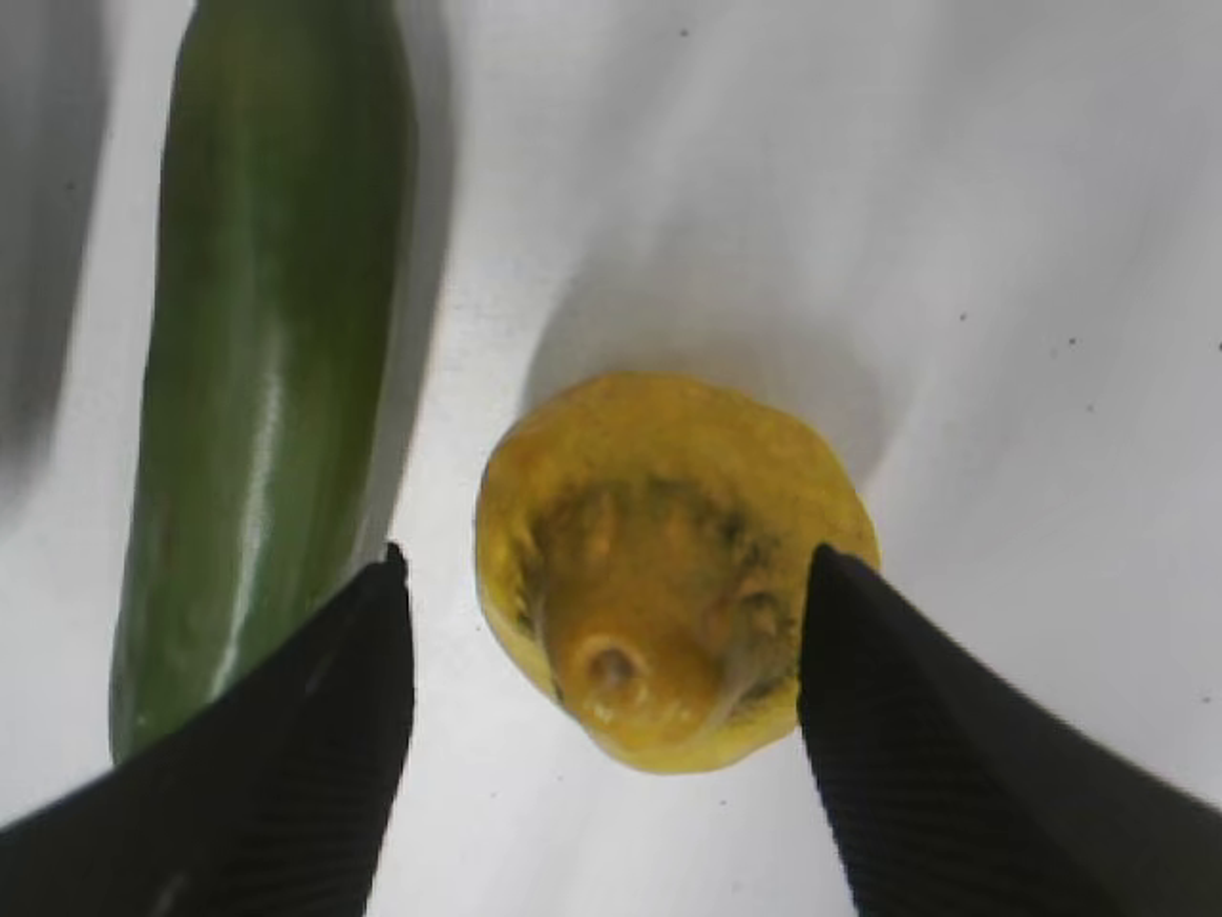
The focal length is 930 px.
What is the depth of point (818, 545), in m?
0.138
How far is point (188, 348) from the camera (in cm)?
15.3
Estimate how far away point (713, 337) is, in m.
0.185
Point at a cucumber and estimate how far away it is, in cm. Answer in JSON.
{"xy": [291, 134], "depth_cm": 14.2}
